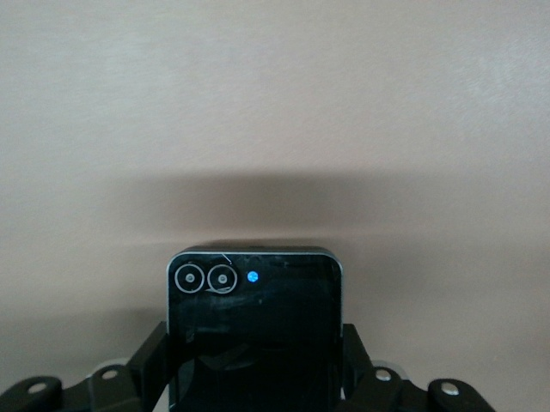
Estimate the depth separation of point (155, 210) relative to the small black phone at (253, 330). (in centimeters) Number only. 3.5
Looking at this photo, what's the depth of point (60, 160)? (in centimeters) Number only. 15.7
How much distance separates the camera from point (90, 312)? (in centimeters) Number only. 17.4
